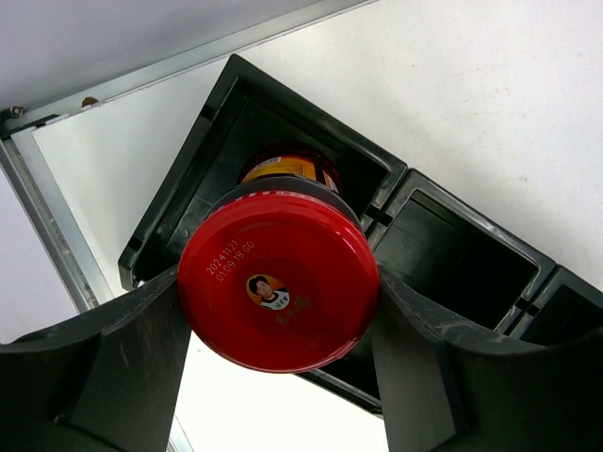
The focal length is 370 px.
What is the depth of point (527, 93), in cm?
29.0
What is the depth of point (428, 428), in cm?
7.8
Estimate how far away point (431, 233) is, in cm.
30.4
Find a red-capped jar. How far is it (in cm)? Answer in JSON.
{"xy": [278, 278], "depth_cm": 11.6}
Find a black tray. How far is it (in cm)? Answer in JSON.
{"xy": [452, 254], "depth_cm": 30.8}
